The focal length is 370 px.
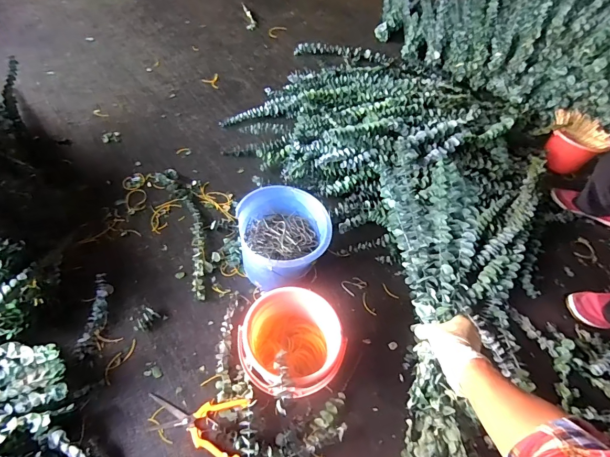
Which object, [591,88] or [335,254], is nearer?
[335,254]

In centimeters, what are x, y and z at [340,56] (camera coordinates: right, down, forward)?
(14.0, -70.9, 154.6)

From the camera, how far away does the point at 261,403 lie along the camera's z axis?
0.763 m

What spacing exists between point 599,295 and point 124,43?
72.51 inches

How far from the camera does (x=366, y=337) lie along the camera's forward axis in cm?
89.6

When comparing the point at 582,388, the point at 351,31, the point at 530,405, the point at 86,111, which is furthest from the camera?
the point at 351,31

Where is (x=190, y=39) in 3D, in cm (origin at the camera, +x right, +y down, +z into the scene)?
(-49.3, -80.6, 154.7)

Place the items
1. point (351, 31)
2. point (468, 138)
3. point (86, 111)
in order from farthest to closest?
1. point (351, 31)
2. point (86, 111)
3. point (468, 138)

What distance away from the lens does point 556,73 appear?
56.78 inches

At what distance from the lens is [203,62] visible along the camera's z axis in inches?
57.71

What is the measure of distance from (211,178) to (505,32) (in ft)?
4.208

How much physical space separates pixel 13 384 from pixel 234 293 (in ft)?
1.550

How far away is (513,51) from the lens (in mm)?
1518

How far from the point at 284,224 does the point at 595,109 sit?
1289mm

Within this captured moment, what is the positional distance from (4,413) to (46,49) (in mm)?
1415

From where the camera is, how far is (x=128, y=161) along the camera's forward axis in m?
1.132

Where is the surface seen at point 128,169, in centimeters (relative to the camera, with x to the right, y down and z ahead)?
(-55.5, -18.6, 111.8)

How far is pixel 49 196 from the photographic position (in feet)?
3.035

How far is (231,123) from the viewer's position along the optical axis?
4.118 feet

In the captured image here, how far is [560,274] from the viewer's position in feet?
3.560

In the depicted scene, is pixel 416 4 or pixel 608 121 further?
pixel 416 4

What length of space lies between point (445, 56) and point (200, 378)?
1640mm

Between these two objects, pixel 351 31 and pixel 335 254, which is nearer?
pixel 335 254
